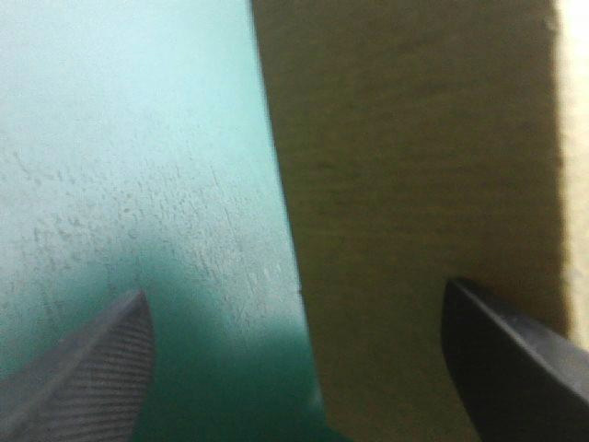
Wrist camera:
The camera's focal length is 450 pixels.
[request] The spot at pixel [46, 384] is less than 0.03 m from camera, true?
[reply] No
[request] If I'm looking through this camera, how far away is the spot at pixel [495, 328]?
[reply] 0.092 m
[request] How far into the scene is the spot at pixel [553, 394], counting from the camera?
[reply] 0.073 m
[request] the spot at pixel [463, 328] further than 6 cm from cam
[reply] Yes
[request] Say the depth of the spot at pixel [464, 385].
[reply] 0.108 m
